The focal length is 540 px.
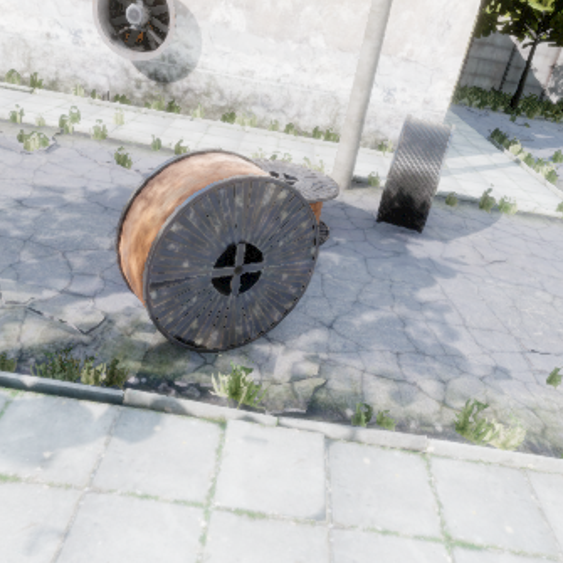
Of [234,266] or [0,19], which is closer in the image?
[234,266]

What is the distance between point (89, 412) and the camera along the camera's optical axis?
5000mm

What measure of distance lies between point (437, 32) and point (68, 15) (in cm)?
1021

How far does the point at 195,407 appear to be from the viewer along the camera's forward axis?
5120 mm

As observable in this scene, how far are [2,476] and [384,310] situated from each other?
5234mm

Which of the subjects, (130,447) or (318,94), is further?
(318,94)

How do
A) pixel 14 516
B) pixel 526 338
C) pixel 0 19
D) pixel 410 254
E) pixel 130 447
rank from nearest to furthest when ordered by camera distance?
pixel 14 516 → pixel 130 447 → pixel 526 338 → pixel 410 254 → pixel 0 19

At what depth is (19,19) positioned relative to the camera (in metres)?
15.3

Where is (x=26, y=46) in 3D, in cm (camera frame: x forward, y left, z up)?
(1563, 729, 667)

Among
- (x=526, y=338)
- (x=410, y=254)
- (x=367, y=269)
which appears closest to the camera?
(x=526, y=338)

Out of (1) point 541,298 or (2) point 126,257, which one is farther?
(1) point 541,298

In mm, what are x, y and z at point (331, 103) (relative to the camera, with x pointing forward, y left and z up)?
(16020, -1471, 5179)

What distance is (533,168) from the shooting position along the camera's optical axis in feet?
57.7

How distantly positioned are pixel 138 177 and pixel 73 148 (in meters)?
2.04

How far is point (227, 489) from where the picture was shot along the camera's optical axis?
4.46 meters

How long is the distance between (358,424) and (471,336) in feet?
9.24

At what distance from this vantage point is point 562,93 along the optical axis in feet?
122

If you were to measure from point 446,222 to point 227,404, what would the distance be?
25.9 feet

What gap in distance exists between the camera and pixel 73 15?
15.2 metres

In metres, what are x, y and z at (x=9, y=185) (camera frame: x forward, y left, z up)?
(9.42, 4.74, 1.65)

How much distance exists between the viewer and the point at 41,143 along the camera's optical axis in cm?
1125

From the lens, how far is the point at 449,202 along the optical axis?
1275 centimetres

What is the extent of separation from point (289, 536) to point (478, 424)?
238cm
